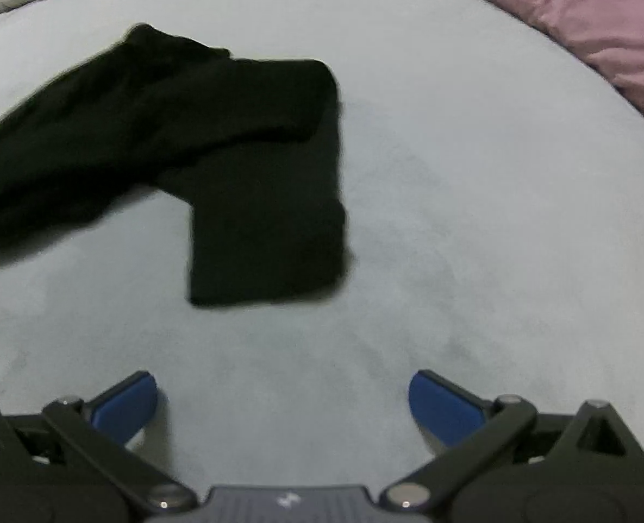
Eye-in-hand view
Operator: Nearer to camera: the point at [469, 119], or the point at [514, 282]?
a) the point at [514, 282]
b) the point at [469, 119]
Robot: a
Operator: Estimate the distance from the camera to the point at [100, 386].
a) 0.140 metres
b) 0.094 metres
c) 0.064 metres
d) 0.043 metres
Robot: a
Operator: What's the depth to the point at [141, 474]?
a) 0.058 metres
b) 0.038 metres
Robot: a
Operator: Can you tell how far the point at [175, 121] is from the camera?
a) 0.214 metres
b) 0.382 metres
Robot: a
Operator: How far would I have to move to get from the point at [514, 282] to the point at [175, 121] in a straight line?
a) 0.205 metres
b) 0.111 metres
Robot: a
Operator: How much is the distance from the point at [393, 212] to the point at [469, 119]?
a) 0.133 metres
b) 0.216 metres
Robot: a
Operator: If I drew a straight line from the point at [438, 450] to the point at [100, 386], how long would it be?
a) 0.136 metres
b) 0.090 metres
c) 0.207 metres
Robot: a
